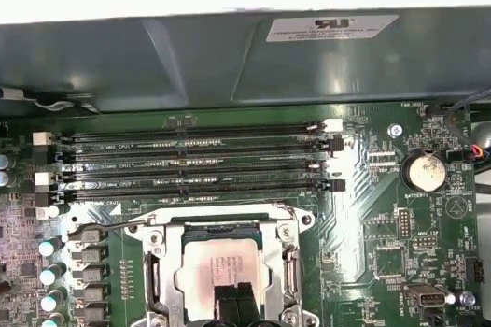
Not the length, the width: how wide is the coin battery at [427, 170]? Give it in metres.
0.024
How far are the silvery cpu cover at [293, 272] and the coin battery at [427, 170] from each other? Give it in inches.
3.6
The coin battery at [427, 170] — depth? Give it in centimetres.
19.8
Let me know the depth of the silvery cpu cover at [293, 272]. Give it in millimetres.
195
